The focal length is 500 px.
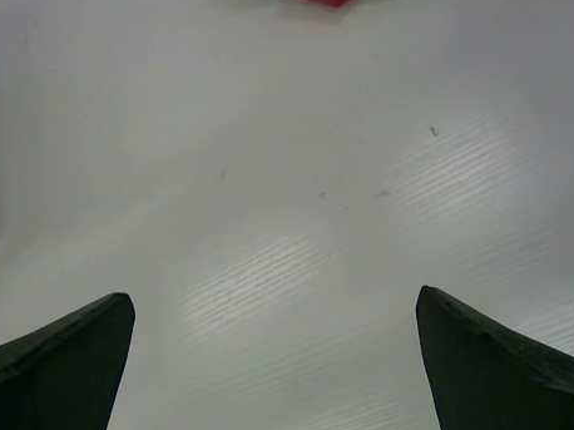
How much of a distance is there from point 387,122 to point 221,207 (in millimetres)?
142

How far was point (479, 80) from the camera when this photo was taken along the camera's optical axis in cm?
34.6

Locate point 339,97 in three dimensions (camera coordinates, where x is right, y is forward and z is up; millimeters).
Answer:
(39, 372, 87)

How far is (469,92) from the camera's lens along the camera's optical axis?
347 mm

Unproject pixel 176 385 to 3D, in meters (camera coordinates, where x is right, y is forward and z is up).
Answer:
(-0.089, 0.392, -0.137)

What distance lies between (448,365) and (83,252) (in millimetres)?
373

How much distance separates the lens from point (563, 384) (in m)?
0.075

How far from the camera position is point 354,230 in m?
0.362

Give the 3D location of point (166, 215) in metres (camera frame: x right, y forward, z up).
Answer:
(-0.098, 0.405, 0.000)

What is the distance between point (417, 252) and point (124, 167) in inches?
9.79

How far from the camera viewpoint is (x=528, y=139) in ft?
1.096

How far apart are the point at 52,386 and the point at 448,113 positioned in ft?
1.040

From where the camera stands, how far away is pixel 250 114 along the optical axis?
0.391m

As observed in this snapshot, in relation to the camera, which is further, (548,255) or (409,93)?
(409,93)

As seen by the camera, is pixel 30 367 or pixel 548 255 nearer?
pixel 30 367

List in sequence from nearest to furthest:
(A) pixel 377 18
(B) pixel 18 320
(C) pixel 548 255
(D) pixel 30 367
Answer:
(D) pixel 30 367 → (C) pixel 548 255 → (A) pixel 377 18 → (B) pixel 18 320

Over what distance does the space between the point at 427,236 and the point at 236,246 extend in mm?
144

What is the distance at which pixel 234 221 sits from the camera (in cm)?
38.8

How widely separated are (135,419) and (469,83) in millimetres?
366

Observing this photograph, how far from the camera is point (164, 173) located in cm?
40.8

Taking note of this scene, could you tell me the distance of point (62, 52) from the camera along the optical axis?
44.4 cm

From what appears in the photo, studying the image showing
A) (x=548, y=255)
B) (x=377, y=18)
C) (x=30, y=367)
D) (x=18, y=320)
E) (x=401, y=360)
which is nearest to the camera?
(x=30, y=367)

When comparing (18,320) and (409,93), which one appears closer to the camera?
(409,93)
